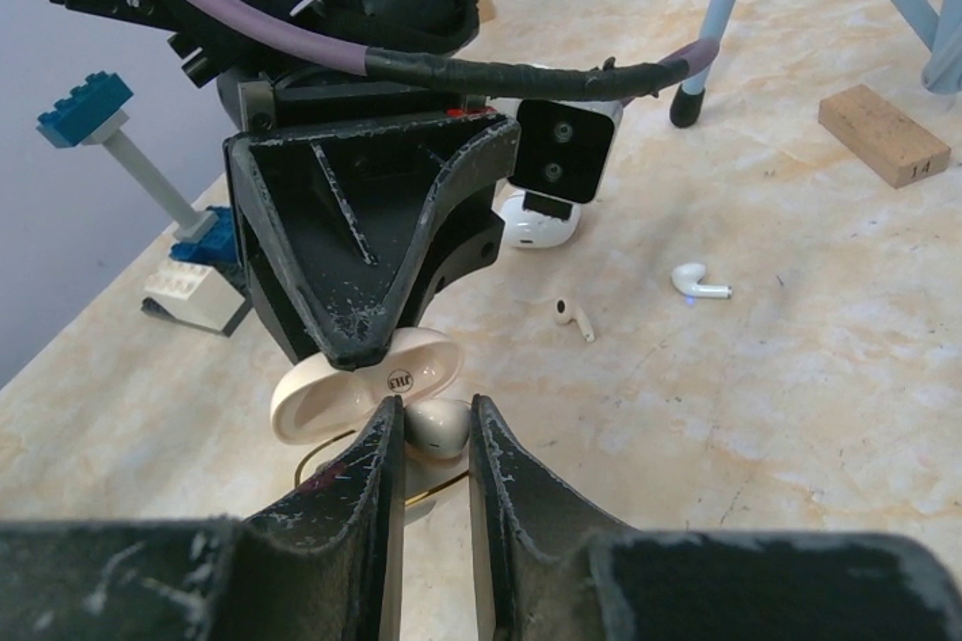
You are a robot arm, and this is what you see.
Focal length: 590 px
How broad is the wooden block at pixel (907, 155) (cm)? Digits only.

3.3

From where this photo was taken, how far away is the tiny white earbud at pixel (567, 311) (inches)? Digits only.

12.8

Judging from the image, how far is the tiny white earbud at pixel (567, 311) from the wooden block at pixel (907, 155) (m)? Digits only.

0.190

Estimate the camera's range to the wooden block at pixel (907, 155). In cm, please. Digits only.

29.7

